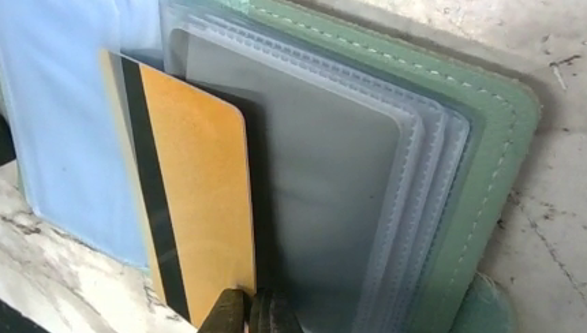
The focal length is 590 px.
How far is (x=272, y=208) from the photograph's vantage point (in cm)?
13.7

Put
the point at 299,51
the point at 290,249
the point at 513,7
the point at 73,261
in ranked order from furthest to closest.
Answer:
the point at 73,261, the point at 290,249, the point at 299,51, the point at 513,7

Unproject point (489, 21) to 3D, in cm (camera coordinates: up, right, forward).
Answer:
(2.3, 3.2, 10.0)

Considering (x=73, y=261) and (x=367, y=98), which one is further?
(x=73, y=261)

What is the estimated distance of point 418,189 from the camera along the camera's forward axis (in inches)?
4.47

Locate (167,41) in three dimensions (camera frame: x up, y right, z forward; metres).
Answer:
(0.027, -0.028, 0.135)

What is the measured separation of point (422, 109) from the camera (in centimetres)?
10.7

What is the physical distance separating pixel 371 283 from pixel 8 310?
0.810ft

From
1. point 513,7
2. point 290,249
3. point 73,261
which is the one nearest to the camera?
point 513,7

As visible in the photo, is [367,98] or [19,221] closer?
[367,98]

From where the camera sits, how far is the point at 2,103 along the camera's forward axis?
0.193 m

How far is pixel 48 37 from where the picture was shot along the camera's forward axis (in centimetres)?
15.9

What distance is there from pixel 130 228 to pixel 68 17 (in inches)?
2.48

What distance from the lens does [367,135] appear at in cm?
11.5

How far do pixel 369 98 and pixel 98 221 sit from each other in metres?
0.112

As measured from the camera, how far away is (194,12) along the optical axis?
0.127 meters

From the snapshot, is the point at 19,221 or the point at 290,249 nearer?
the point at 290,249

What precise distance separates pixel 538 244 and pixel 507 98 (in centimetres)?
3.0

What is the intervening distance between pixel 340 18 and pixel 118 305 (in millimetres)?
156

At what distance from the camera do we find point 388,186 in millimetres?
117

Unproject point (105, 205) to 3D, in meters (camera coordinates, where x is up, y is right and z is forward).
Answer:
(-0.012, -0.058, 0.181)

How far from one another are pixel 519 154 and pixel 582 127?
0.010 meters

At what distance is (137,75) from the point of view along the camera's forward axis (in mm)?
142
